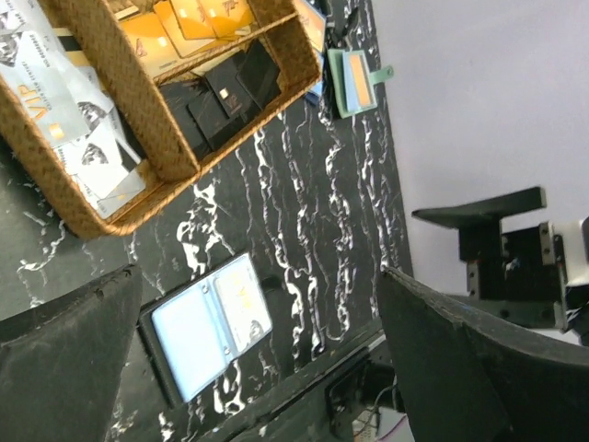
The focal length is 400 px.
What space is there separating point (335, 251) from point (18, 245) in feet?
1.387

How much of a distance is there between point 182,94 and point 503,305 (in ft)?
1.267

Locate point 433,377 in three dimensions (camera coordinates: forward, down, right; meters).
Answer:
(0.103, 0.039, 0.035)

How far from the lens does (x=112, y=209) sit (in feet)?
1.087

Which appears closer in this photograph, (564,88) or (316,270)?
(316,270)

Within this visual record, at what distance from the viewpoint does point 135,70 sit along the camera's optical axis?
0.307 meters

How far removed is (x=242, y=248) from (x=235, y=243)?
0.040ft

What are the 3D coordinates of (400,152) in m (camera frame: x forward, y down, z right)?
(0.819, -0.138, 0.212)

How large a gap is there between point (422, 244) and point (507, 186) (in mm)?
185

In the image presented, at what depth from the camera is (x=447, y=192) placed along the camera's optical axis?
2.576ft

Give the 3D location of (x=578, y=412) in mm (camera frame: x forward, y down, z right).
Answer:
(58, 27, 40)

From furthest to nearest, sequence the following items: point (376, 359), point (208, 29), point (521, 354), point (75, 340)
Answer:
point (376, 359) → point (208, 29) → point (75, 340) → point (521, 354)

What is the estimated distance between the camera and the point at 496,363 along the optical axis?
76 mm

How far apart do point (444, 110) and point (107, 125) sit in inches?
24.98

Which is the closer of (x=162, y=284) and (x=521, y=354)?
(x=521, y=354)

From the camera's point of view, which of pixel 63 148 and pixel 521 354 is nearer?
pixel 521 354

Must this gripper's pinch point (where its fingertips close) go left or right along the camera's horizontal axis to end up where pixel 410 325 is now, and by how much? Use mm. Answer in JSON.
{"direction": "right", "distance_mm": 47}

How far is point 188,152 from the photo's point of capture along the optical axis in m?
0.331

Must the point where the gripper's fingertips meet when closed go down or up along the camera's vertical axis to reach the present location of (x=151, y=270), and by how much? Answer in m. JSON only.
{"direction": "down", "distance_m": 0.027}

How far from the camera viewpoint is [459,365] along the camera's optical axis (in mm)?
89

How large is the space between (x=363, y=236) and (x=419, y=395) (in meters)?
0.572

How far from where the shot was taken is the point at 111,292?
11.5 centimetres

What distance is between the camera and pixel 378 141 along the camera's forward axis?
2.467 ft

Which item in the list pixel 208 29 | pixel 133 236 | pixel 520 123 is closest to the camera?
pixel 133 236

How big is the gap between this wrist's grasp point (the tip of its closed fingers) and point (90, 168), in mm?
238

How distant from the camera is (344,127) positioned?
663 millimetres

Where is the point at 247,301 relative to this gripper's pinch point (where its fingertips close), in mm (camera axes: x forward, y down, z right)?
(294, 71, -40)
